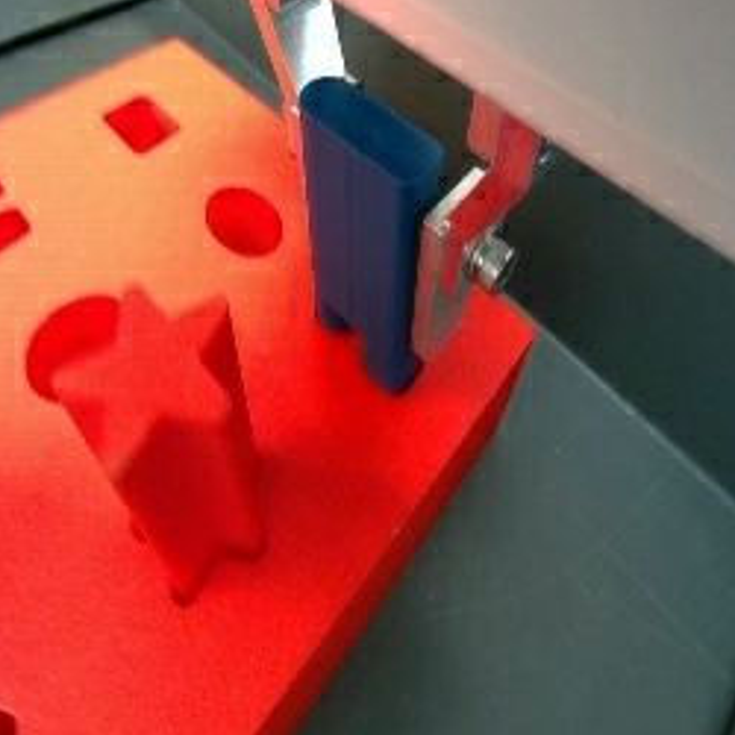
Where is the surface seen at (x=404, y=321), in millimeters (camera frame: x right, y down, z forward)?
(11, -10, 136)

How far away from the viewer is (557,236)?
0.219 meters

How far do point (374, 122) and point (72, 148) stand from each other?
0.162 metres

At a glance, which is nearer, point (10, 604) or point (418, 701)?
point (10, 604)

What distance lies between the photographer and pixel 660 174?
62 mm

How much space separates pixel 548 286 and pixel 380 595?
0.462 feet

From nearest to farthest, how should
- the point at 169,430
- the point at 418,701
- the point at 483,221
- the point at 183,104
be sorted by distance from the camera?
the point at 169,430 < the point at 483,221 < the point at 418,701 < the point at 183,104

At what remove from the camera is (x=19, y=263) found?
16.8cm

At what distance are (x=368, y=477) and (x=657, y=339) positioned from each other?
0.143 m

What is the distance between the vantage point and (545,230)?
222 millimetres

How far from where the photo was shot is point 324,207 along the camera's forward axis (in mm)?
131

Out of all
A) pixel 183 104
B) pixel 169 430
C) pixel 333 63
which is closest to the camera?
pixel 169 430

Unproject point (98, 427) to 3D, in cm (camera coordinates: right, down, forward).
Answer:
(-5.4, 0.9, 9.0)

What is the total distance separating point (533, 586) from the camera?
0.578 ft

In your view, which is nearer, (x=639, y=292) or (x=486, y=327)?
(x=486, y=327)

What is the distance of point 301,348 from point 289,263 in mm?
32

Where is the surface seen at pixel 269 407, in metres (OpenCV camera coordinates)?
(-0.032, 0.010, 0.147)

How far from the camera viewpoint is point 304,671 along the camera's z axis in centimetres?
11.8

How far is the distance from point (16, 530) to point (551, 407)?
0.204m

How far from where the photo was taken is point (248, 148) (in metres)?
0.207

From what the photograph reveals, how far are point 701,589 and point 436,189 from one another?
0.163 metres

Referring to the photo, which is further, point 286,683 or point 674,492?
point 674,492

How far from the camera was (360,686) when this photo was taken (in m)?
0.157
